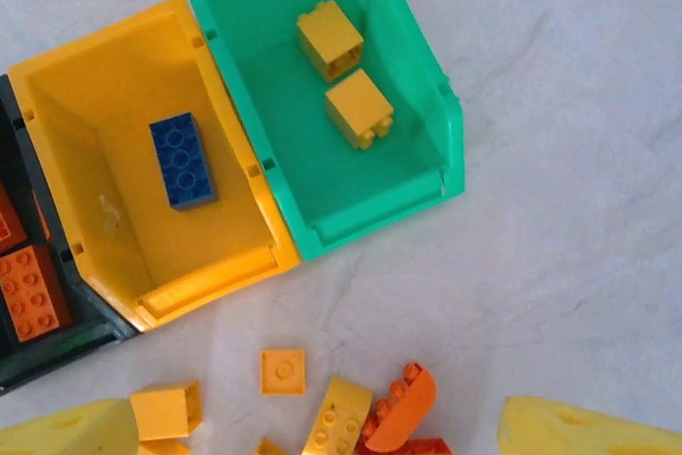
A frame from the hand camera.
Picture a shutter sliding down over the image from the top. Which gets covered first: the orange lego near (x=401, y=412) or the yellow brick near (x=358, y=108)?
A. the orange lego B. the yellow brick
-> B.
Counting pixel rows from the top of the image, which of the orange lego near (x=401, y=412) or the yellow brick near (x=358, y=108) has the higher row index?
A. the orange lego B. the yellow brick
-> A.
